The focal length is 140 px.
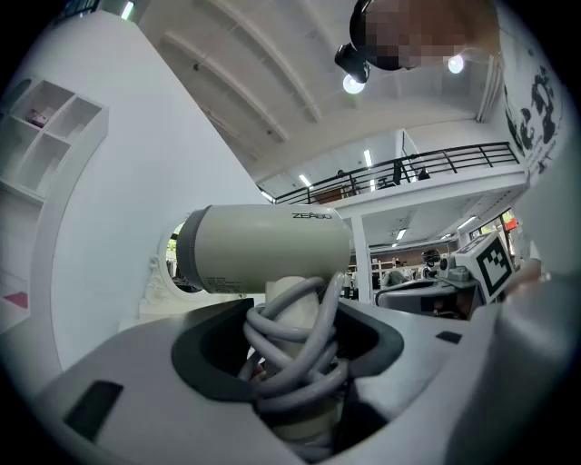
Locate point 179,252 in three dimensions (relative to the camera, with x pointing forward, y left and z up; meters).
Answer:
(0.097, 0.093, -0.018)

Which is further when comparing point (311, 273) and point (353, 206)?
point (353, 206)

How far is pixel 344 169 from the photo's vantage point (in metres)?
4.864

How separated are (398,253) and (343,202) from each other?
341.2 cm

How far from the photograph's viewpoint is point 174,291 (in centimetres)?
74.5

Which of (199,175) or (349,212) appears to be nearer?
(199,175)

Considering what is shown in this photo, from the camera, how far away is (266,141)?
185.98 inches

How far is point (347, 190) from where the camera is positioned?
328.5 centimetres

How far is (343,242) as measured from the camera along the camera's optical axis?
0.101 metres

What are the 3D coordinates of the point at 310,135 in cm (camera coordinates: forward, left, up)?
(418.5, -73.5, 335.9)

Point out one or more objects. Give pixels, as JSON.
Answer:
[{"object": "gray cord", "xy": [295, 350]}]

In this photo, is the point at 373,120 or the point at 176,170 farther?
the point at 373,120

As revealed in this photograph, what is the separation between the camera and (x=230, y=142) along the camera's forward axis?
4.265 meters

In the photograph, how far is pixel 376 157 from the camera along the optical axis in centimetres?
408.2

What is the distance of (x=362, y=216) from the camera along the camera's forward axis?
8.925ft

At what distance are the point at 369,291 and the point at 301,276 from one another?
285.2 cm

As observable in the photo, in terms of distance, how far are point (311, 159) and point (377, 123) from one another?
90.27 inches

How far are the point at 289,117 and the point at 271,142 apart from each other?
117.3 centimetres
